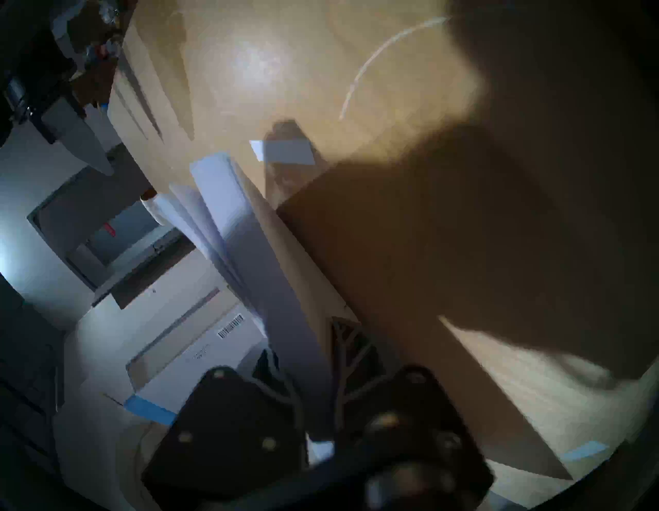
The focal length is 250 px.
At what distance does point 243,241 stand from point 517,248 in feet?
0.28

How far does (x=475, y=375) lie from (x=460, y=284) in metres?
0.07

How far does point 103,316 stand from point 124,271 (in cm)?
70.7

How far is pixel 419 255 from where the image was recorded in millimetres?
93

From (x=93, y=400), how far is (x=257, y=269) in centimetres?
280.5

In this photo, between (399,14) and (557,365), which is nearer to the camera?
(399,14)

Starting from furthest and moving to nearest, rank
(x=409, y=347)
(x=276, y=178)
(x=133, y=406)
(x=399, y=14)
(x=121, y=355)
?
1. (x=121, y=355)
2. (x=133, y=406)
3. (x=409, y=347)
4. (x=276, y=178)
5. (x=399, y=14)

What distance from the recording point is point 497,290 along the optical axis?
77 mm

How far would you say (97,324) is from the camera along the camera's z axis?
2.88 metres

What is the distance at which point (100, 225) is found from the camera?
115.58 inches

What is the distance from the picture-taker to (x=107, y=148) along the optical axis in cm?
276.4

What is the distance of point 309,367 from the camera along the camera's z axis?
84 mm

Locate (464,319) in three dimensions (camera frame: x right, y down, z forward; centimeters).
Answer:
(5.8, 2.7, 9.9)

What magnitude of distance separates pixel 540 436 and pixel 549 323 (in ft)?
0.35

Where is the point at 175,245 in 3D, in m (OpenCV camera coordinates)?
(-2.250, -0.127, 3.663)

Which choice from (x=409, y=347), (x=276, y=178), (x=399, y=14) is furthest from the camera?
(x=409, y=347)

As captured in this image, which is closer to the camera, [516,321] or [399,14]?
[399,14]

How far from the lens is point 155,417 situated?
11.78 inches

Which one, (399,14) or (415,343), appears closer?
(399,14)

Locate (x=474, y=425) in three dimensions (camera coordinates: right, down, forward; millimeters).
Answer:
(115, 131, 166)

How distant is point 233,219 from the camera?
3.50 inches

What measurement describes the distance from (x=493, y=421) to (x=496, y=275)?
135mm

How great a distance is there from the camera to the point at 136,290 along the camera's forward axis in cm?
314.7
